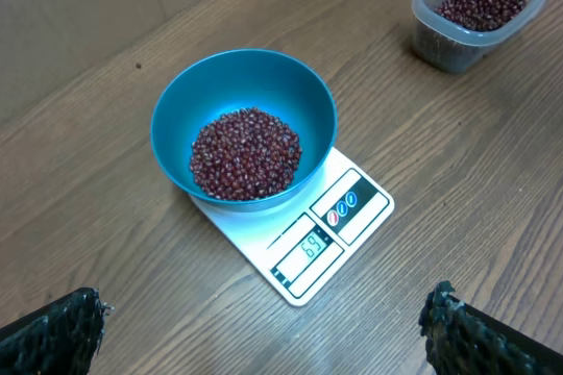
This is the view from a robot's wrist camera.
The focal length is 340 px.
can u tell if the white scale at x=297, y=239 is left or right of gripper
right
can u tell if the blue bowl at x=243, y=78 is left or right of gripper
left
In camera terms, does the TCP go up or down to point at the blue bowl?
up
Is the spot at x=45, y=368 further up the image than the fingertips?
no
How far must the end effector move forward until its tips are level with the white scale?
about 0.209 meters
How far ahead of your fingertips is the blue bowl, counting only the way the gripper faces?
about 0.303 meters
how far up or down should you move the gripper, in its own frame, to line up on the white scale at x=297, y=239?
down 0.121 meters
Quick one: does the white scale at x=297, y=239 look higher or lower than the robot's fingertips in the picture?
higher
